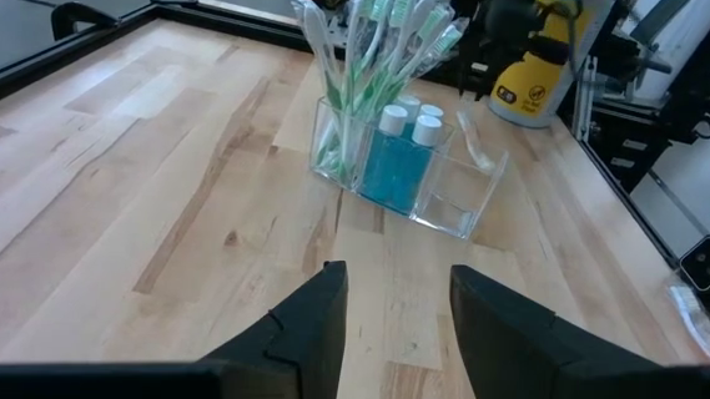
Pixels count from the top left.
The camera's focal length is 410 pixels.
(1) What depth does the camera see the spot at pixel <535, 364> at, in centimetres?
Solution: Around 6.3 cm
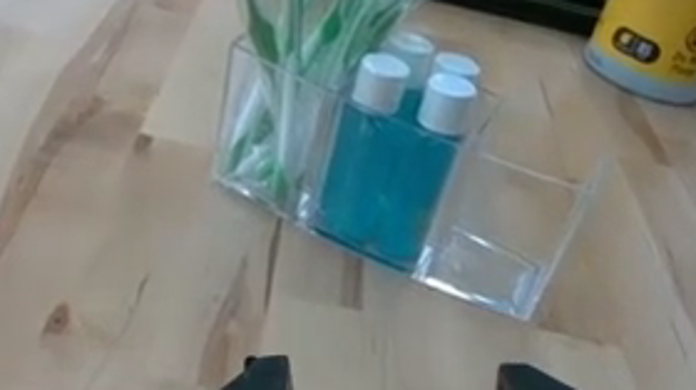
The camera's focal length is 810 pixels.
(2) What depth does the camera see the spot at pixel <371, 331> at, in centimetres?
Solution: Around 31.1 cm
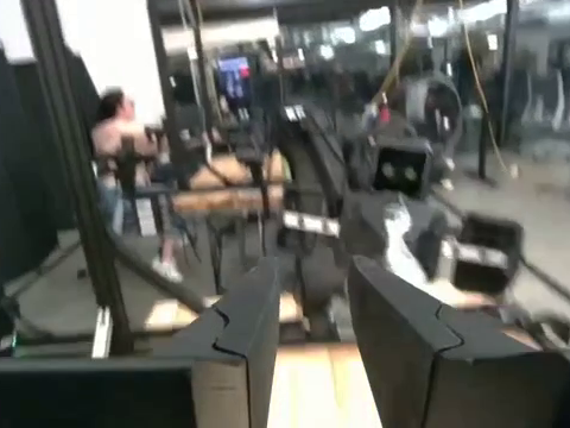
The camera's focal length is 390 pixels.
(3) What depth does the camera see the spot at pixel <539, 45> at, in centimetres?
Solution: Around 438.1 cm
